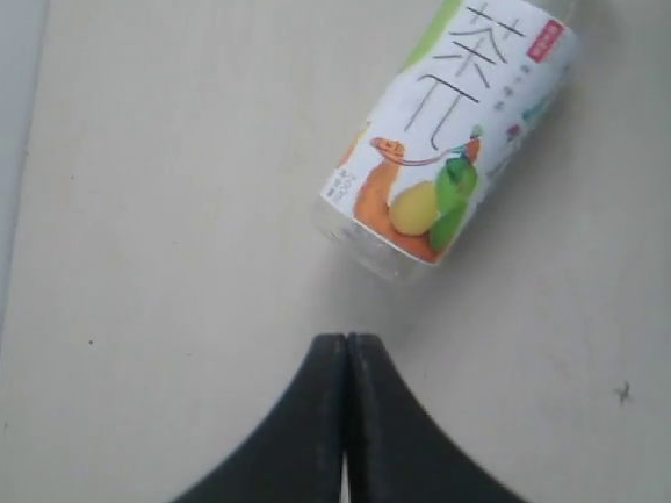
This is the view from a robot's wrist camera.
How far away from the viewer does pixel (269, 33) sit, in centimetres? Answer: About 33 cm.
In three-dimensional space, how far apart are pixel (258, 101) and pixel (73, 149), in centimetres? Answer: About 14 cm.
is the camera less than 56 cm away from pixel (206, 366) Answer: Yes.
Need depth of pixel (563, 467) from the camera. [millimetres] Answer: About 270 mm.
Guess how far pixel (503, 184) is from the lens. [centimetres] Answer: About 28 cm.
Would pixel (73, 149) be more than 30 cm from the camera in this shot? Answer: Yes.
